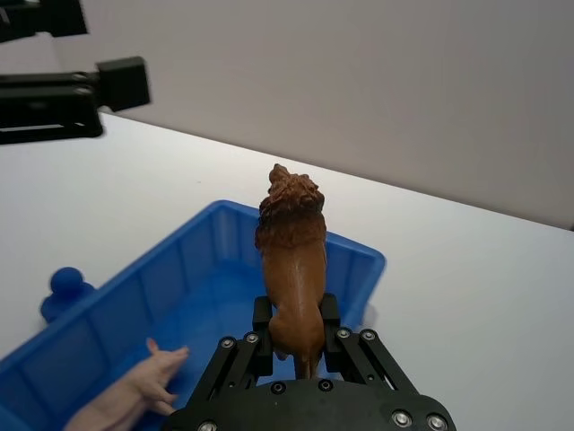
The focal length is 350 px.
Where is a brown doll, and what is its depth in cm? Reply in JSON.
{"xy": [291, 243], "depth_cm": 16.2}
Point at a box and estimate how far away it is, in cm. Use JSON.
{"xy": [162, 287], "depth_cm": 30.6}
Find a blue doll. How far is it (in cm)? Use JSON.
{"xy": [67, 289], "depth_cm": 30.7}
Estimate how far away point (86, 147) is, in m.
0.599
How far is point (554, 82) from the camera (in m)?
0.397
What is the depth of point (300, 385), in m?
0.111
